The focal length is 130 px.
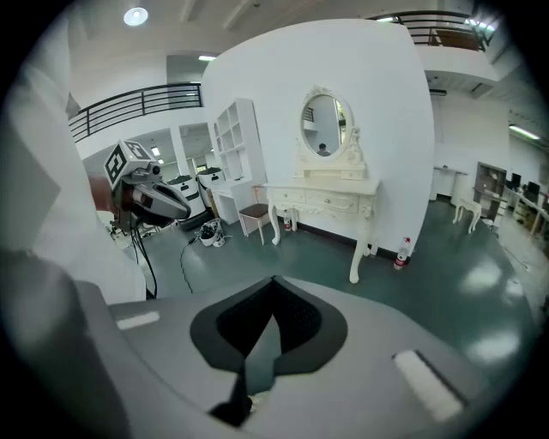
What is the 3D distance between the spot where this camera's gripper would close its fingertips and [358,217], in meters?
0.906

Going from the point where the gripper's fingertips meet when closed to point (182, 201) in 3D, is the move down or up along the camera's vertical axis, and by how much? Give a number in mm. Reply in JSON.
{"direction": "up", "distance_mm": 83}

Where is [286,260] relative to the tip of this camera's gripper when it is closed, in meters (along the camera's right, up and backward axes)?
(0.140, -0.428, -1.341)

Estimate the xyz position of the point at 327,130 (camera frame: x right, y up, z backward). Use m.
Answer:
(0.552, 0.918, -1.157)

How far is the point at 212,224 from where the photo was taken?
223.1 cm

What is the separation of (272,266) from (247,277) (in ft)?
0.986

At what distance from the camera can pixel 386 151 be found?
0.833m

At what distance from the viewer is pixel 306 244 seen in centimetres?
160.9

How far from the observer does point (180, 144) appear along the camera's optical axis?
9.193 feet

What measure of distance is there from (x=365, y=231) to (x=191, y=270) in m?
2.008

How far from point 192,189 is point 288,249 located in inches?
97.40

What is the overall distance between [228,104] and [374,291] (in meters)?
3.484

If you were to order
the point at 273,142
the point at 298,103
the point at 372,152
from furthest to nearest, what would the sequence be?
the point at 273,142
the point at 298,103
the point at 372,152

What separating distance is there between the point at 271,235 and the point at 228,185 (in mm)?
1053

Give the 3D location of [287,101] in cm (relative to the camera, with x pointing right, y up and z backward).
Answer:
(16.4, 143.9, -128.0)

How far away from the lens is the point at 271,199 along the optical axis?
1485mm

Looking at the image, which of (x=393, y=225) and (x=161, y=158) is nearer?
(x=393, y=225)

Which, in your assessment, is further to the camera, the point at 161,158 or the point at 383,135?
the point at 161,158

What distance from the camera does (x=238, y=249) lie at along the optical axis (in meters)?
1.793

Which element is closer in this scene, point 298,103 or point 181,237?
point 298,103

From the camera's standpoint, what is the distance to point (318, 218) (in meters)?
1.657

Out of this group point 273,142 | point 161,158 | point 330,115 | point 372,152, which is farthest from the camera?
point 161,158

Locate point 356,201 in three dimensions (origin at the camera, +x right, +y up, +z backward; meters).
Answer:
(0.543, 0.109, -0.776)

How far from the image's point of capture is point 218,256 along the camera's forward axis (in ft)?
5.668

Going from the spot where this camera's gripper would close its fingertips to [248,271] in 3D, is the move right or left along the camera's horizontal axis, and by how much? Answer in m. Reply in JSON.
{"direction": "left", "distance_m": 0.290}

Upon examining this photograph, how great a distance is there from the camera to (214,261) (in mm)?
1638

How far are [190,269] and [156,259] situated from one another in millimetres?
1007
